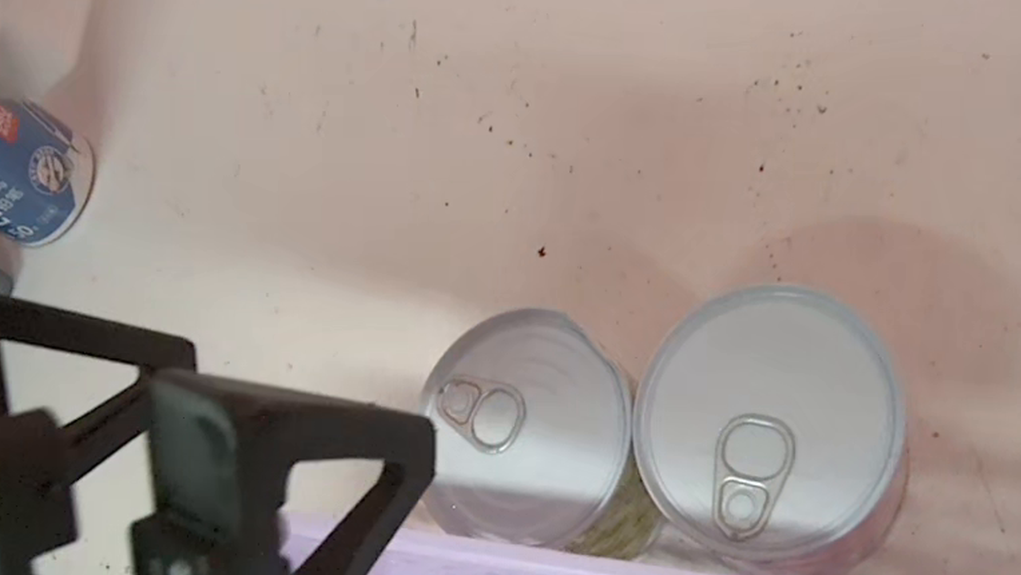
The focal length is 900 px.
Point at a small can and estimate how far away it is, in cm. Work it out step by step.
Location: (770, 417)
Edge pixels: (634, 435), (905, 435)
Span in the image = 905 - 634 = 271 px
Physical span ≈ 7.6 cm
Depth = focal length * physical span / span in the image = 900 * 7.6 / 271 = 25.2 cm
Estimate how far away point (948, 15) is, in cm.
32.8
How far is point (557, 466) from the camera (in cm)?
28.0
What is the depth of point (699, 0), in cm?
37.2
